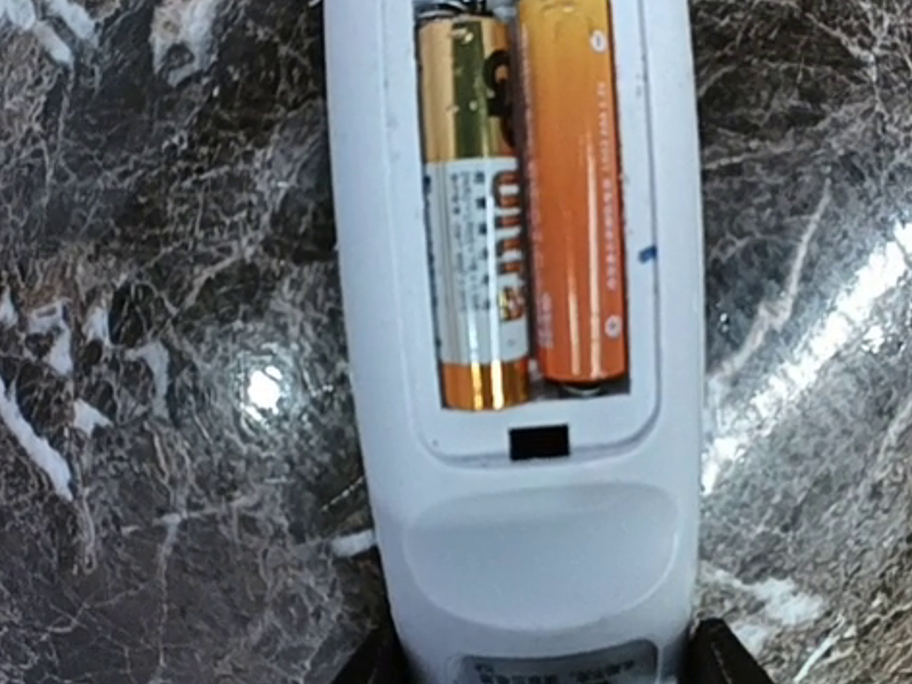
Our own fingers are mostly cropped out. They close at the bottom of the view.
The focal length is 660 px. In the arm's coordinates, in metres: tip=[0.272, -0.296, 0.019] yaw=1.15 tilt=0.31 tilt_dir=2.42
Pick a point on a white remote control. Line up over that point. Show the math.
White remote control: at (513, 572)
Going straight down, the gripper lands at: (550, 655)
Error right in the image ≈ -0.006 m
Error up in the image ≈ 0.025 m
Image right, in the arm's axes = (cos(yaw), sin(yaw)) = (cos(1.15), sin(1.15)) = (0.408, 0.913)
Image up, in the arm's axes = (-sin(yaw), cos(yaw)) = (-0.913, 0.408)
Move = error right × image right + error up × image up = -0.006 × (0.408, 0.913) + 0.025 × (-0.913, 0.408) = (-0.025, 0.005) m
Target = tip + move = (0.272, -0.296) + (-0.025, 0.005) = (0.247, -0.291) m
Distance to move = √((-0.025)² + 0.005²) = 0.025 m
Lined up before the move (within 0.02 m)? 0.025 ≥ 0.02, so no
